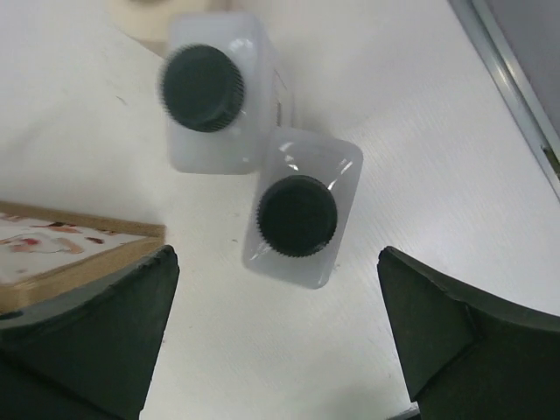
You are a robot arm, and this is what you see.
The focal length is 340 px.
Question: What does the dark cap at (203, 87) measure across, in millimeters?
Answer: Roughly 34 mm

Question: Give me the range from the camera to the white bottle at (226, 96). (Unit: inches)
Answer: Roughly 5.4 in

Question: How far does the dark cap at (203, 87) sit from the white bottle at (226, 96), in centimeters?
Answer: Roughly 1.0 cm

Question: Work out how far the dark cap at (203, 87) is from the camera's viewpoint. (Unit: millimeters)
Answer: Roughly 139 mm

